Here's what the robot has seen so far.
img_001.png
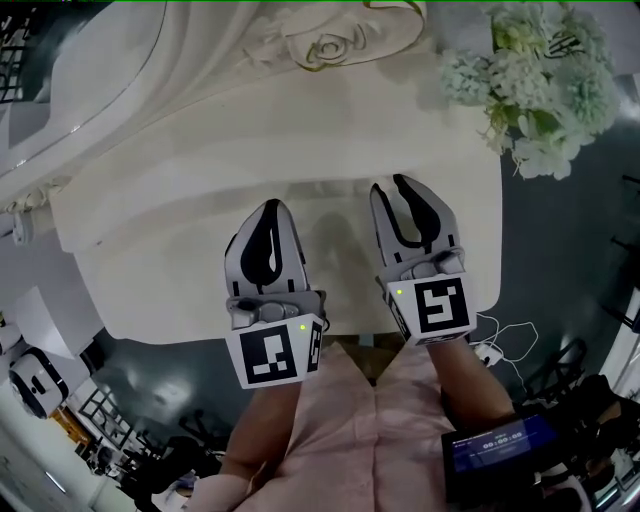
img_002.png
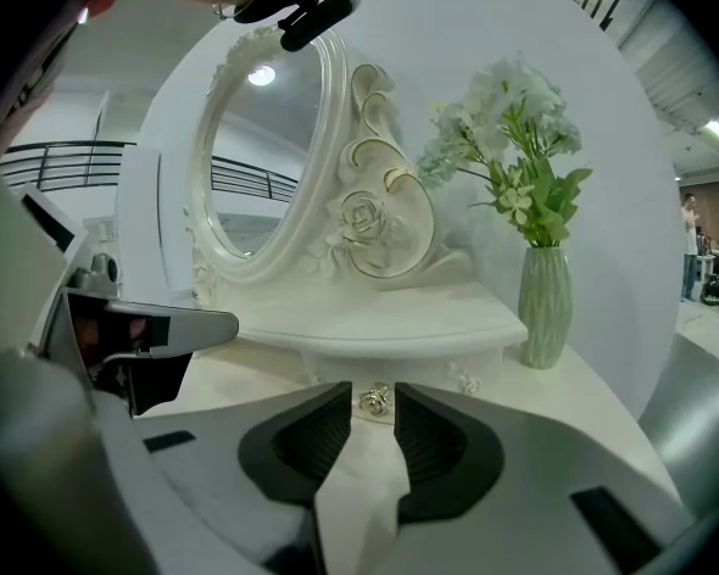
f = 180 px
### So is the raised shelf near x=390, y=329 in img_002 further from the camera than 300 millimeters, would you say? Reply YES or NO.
NO.

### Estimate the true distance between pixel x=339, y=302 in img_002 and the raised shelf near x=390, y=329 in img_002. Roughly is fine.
149 millimeters.

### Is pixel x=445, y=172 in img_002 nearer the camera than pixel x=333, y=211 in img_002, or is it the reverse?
Pixel x=445, y=172 in img_002.

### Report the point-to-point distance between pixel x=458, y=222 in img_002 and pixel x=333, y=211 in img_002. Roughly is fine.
177 millimeters.

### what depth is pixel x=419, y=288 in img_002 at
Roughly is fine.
214 millimeters.

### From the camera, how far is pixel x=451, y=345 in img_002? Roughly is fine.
84 millimeters.

